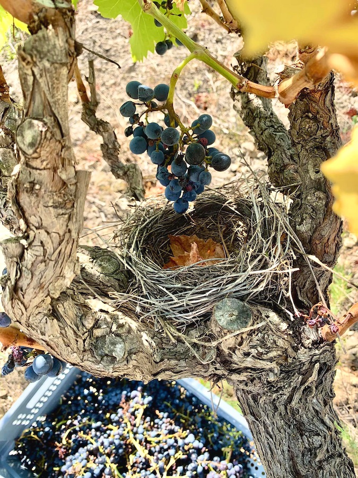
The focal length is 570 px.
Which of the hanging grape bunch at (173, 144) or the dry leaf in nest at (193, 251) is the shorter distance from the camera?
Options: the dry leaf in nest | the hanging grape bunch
the hanging grape bunch
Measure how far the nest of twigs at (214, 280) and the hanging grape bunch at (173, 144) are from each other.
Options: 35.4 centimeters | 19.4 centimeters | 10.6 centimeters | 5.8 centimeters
10.6 centimeters
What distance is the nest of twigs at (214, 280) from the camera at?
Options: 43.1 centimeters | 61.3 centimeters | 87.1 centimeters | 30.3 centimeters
43.1 centimeters
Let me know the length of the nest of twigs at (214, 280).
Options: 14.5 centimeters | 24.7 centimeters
14.5 centimeters
